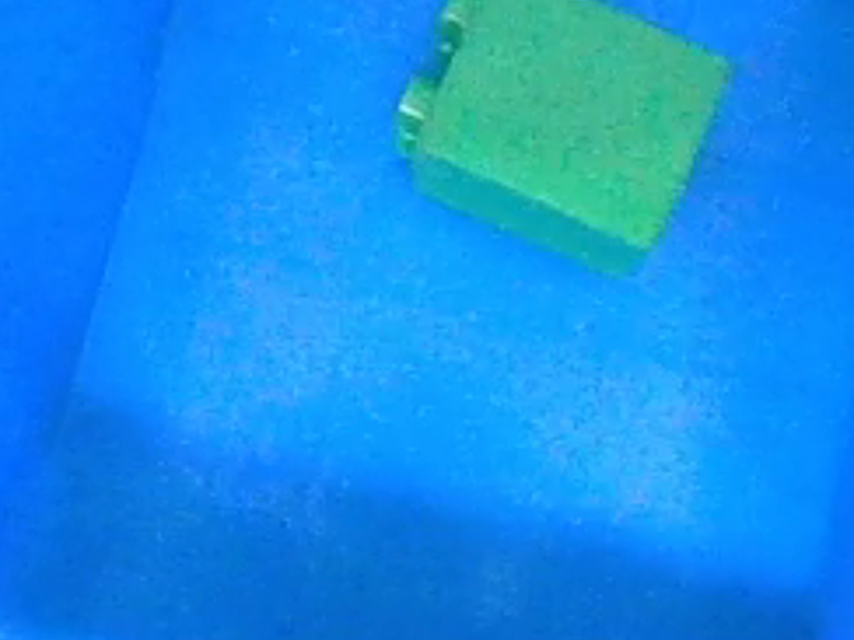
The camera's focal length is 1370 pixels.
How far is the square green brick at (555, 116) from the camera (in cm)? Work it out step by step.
Physical size ≈ 3.9 cm
Edge pixels: (442, 65), (691, 178)
Size in the image = √((691 − 442)² + (178 − 65)²) = 273 px
Depth = focal length × physical size / size in the image = 1370 × 3.9 / 273 = 19.6 cm
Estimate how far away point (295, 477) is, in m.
0.221
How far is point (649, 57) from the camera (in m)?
0.200
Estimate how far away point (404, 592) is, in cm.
21.9
